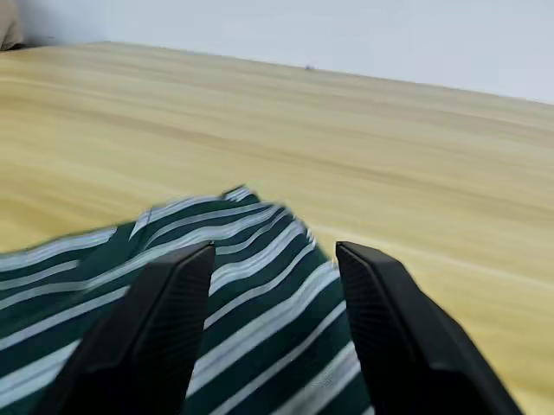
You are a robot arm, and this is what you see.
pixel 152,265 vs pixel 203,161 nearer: pixel 152,265
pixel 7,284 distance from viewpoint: 14.0 cm
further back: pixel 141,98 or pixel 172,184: pixel 141,98
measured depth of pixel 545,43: 45.2 cm
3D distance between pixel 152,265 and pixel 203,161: 21.0 cm
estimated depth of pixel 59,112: 33.1 cm
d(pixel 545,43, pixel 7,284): 78.8 cm
